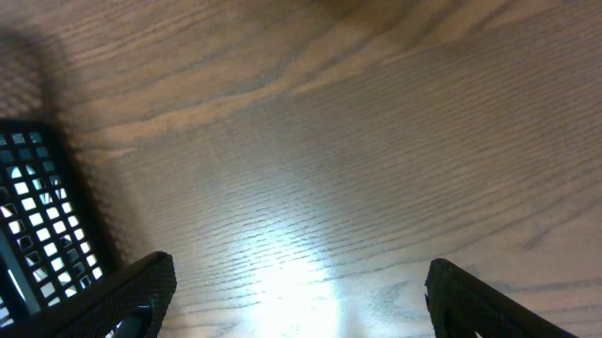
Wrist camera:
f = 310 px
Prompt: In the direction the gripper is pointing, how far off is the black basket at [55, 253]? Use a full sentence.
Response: In the gripper's forward direction, the gap from the tips to the black basket at [55, 253] measures 0.104 metres.

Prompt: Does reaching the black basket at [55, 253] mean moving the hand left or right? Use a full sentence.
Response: In the photo, the black basket at [55, 253] is found to the left of the gripper.

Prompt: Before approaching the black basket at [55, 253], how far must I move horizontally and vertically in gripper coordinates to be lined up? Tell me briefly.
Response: The gripper should go 0.181 metres left and 0.080 metres down.

